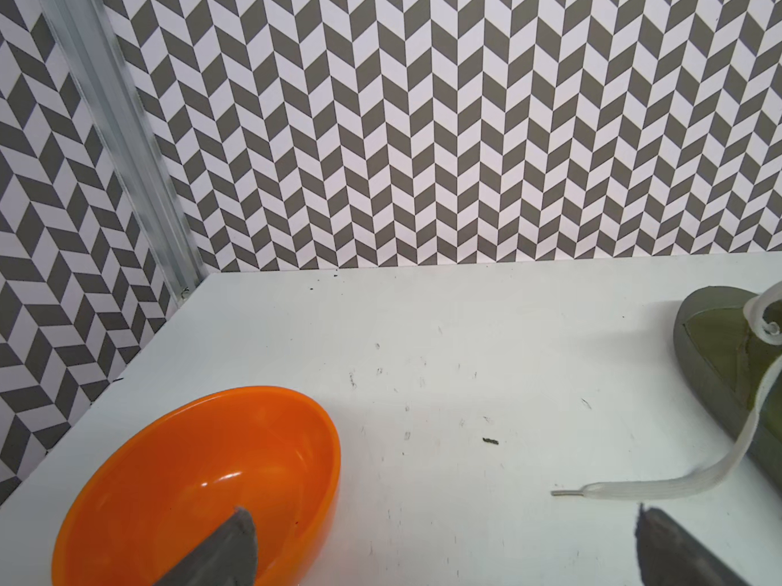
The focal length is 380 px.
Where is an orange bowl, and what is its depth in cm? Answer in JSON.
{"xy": [202, 470], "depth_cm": 21.8}
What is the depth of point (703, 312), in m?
0.32
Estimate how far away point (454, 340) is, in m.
0.34
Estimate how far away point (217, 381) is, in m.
0.30
